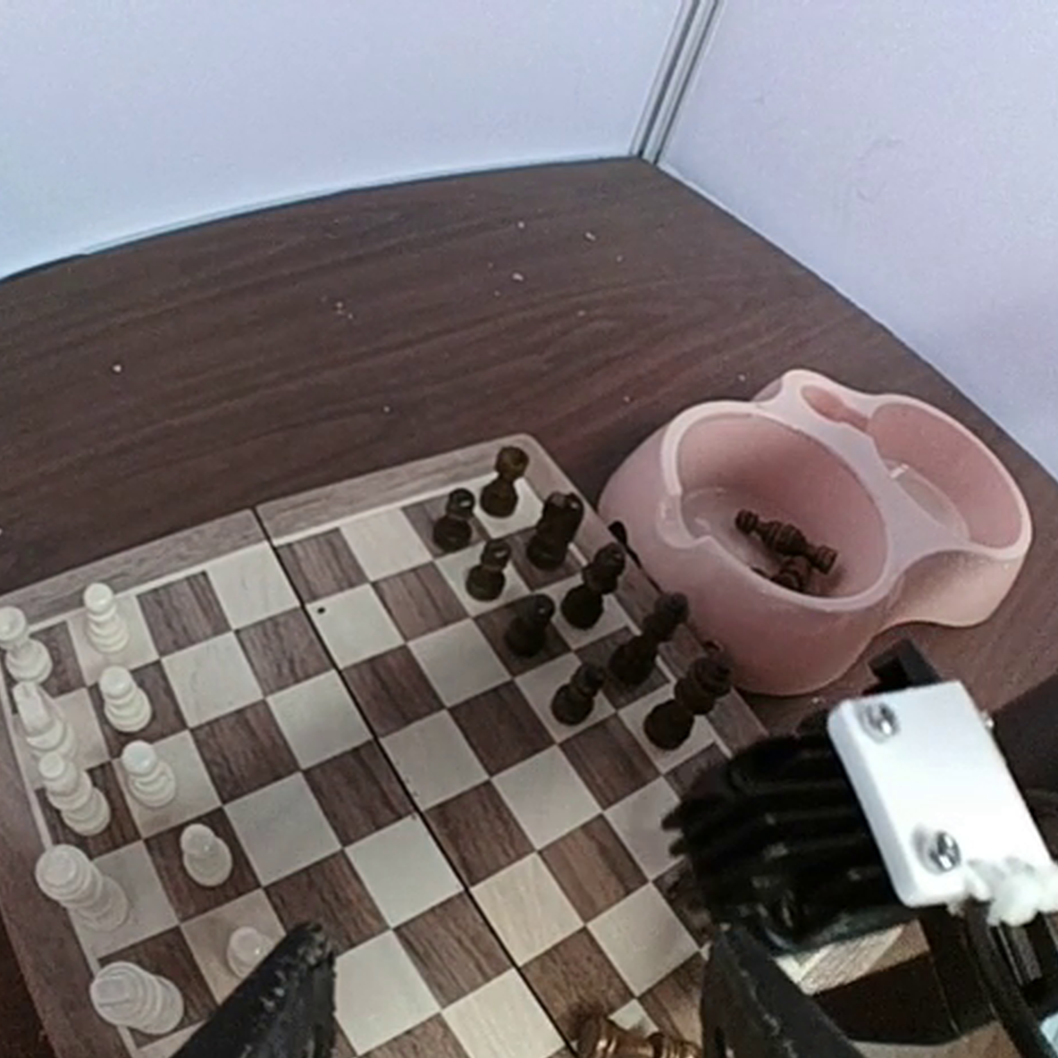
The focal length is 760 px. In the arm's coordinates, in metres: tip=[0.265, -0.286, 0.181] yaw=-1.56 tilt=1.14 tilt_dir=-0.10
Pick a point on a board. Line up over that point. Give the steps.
Board: pixel (348, 725)
Going straight down, the gripper lands at: (413, 1041)
Gap right in the picture ≈ -0.030 m
Gap up in the picture ≈ 0.106 m
Picture right, in the arm's axes = (cos(yaw), sin(yaw)) = (cos(-1.56), sin(-1.56)) = (0.011, -1.000)
Picture up, in the arm's axes = (-sin(yaw), cos(yaw)) = (1.000, 0.011)
Move = gap right × picture right + gap up × picture up = -0.030 × (0.011, -1.000) + 0.106 × (1.000, 0.011) = (0.106, 0.031) m
New position = tip + move = (0.265, -0.286) + (0.106, 0.031) = (0.371, -0.255) m
Distance to move = √(0.106² + 0.031²) = 0.110 m
Lined up before the move (within 0.02 m)? 0.110 ≥ 0.02, so no
